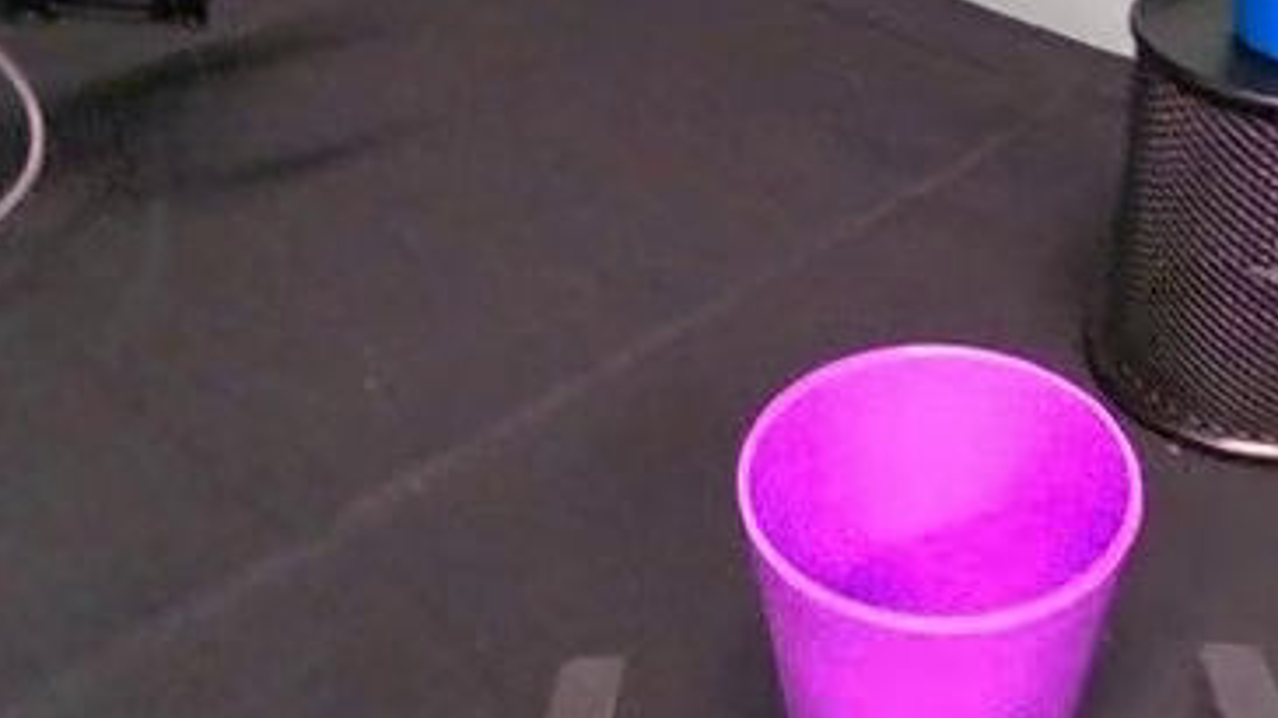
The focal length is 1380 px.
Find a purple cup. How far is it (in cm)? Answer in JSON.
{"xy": [940, 495], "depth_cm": 25.3}
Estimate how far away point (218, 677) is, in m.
0.288
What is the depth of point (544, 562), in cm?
31.3
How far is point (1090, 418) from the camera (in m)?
0.225
